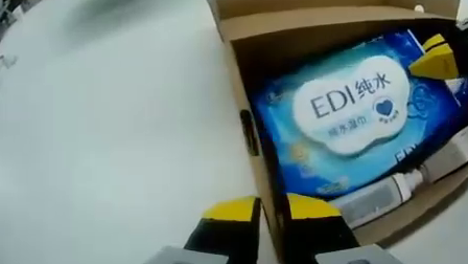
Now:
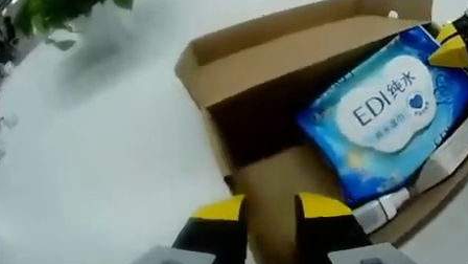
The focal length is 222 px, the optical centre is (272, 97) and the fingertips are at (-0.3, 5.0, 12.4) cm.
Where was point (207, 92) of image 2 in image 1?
[231, 31]
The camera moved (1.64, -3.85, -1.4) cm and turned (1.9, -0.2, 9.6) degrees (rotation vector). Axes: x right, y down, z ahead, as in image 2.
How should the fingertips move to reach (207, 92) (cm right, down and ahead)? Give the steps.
Match in image 1: (231, 31)
Lens distortion: small
Without the rotation = (231, 31) rotated by (-1.9, 0.2, -9.6) degrees = (222, 47)
Disparity in y = 47 - 92 = -45 px
Pixels from centre = 47 - 97 = -50 px
Depth = (focal length * move down - pixels from centre * move ahead) / disparity = (222 * (-3.85) - (-50) * (-1.4)) / (-45) = (-854.7 - 70) / (-45) = -924.7 / (-45) = 20.5 cm
Right of the camera ~ -6.2 cm
Down from the camera ~ -0.5 cm
From the fingertips = (right, down, depth) - fingertips = (-6.2, -0.5, 20.5) - (-0.3, 5.0, 12.4) = (-5.9, -5.5, 8.1) cm
Between the fingers? no
